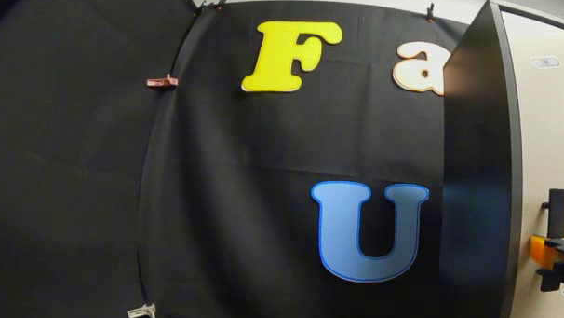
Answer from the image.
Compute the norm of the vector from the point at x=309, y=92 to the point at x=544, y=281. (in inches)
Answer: 30.1
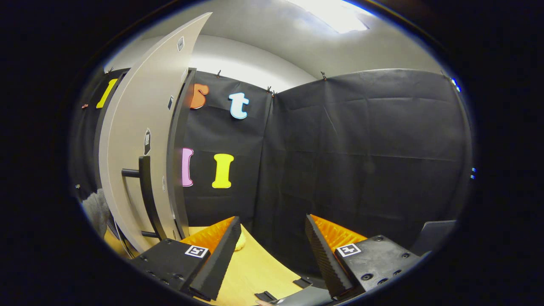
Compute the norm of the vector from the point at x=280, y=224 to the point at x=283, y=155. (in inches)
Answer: 24.3
